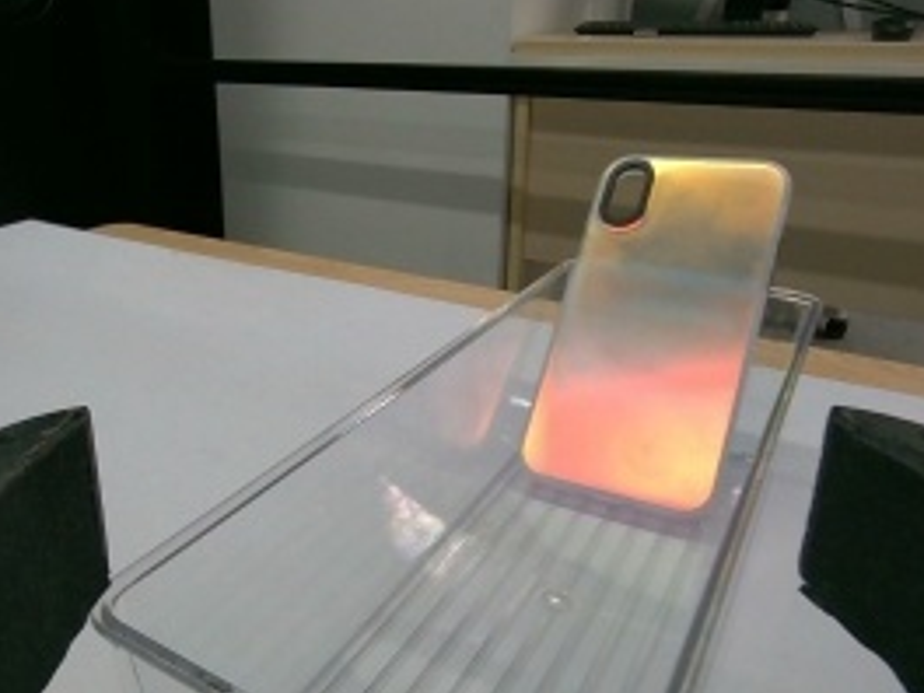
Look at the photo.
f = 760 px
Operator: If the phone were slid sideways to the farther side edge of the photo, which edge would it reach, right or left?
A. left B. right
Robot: A. left
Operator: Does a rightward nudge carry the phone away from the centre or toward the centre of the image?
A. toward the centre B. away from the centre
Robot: B. away from the centre
